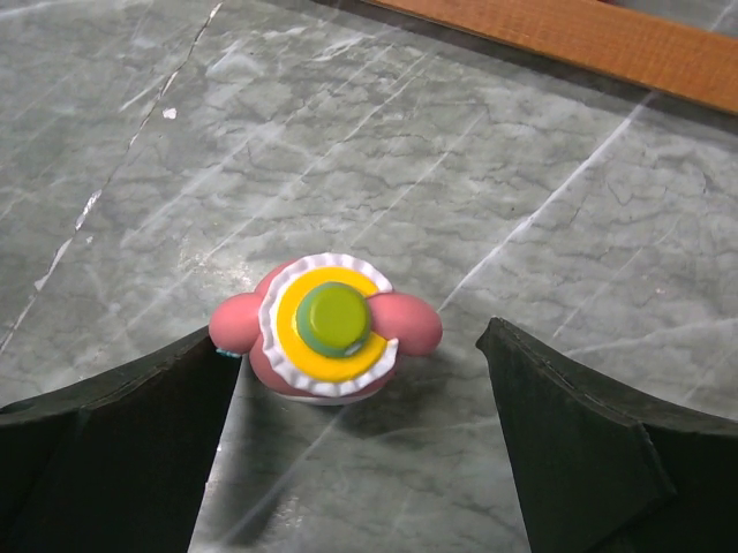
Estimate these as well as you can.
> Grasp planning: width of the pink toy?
~3.8 cm.
